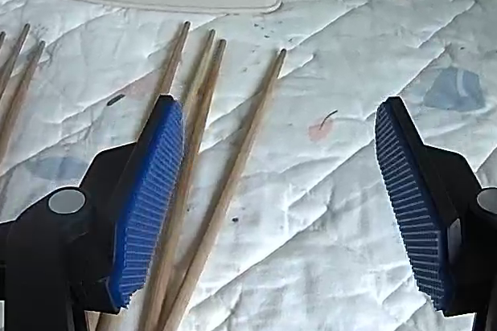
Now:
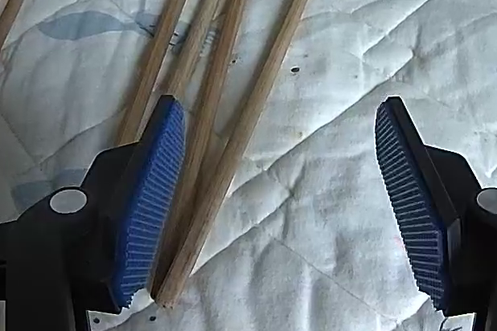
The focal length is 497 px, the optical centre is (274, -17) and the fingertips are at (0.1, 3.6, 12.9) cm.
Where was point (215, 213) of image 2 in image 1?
[177, 326]
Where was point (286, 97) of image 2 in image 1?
[228, 242]
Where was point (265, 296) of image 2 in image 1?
out of view
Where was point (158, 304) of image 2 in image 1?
out of view
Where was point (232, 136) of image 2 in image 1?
[188, 270]
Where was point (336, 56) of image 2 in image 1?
[267, 210]
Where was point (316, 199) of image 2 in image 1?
[250, 318]
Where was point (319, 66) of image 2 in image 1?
[254, 217]
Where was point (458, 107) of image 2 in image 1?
[360, 252]
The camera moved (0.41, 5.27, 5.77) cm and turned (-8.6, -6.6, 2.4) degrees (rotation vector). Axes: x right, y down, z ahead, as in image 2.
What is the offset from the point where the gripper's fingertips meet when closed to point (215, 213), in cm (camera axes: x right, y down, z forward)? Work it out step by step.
Match in image 1: (177, 326)
Lens distortion: too large to triangulate
Estimated depth ≈ 15.9 cm
Right of the camera ≈ -2.1 cm
Down from the camera ≈ 8.0 cm
Offset = (right, down, depth) − fingertips = (-2.1, 8.0, 15.9) − (0.1, 3.6, 12.9) = (-2.2, 4.4, 3.0) cm
Between the fingers? no
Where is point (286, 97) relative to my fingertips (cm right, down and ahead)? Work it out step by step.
Match in image 1: (228, 242)
Lens distortion: too large to triangulate
Estimated depth ≈ 19.1 cm
Right of the camera = (x − centre x) × depth ÷ focal length = (286 − 274) × 19.1 ÷ 497 = 0.5 cm
Down from the camera = (y − centre y) × depth ÷ focal length = (97 − (-17)) × 19.1 ÷ 497 = 4.4 cm
Offset = (right, down, depth) − fingertips = (0.5, 4.4, 19.1) − (0.1, 3.6, 12.9) = (0.4, 0.8, 6.2) cm
Between the fingers? no
